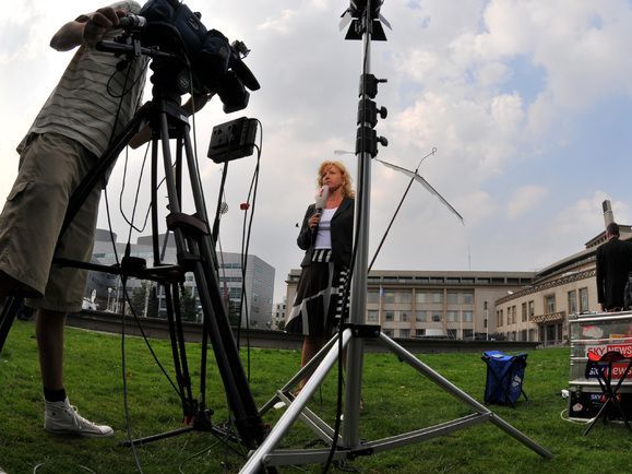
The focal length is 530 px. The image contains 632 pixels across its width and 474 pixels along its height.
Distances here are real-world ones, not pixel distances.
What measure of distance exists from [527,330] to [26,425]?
8225cm

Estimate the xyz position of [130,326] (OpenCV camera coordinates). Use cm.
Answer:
(-552, 265, 1565)

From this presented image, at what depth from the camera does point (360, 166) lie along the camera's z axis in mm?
2140

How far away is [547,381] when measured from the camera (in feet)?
22.1

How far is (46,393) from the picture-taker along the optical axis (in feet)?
8.73

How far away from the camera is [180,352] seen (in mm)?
2523

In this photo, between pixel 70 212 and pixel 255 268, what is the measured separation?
3078 mm

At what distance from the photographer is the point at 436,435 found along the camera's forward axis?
2312 millimetres

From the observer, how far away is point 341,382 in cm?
179

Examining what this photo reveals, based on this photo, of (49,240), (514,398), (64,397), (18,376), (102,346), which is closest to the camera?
(49,240)

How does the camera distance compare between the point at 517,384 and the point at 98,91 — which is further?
the point at 517,384

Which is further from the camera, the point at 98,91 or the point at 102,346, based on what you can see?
the point at 102,346

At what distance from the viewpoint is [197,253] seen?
6.12 ft

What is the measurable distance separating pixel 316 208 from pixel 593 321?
267 centimetres

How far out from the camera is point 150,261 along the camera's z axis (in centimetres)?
282

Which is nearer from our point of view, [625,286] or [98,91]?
[98,91]

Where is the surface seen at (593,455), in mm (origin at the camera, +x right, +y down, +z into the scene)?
(1547, 1221, 2924)

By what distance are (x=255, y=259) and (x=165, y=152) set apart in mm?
2176

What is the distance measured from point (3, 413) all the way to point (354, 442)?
2037 millimetres

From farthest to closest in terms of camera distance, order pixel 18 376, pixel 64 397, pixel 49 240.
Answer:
pixel 18 376 → pixel 64 397 → pixel 49 240

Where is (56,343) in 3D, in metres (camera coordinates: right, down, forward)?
(-1.31, 0.54, 2.65)

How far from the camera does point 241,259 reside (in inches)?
97.7

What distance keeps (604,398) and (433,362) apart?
7.09m
